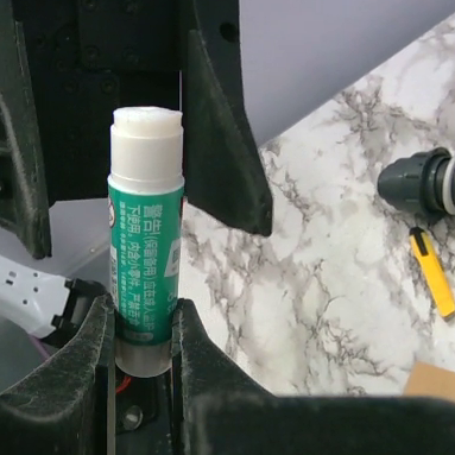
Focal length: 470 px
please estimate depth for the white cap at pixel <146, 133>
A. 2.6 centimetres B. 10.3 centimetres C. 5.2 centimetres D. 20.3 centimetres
B
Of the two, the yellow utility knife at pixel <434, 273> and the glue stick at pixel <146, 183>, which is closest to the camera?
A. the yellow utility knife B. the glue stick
B
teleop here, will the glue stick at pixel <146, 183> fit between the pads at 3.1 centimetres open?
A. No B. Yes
B
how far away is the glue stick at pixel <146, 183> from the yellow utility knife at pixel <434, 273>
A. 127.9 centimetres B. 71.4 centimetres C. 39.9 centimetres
C
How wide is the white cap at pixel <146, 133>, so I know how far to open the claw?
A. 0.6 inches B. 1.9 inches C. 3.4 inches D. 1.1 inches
A
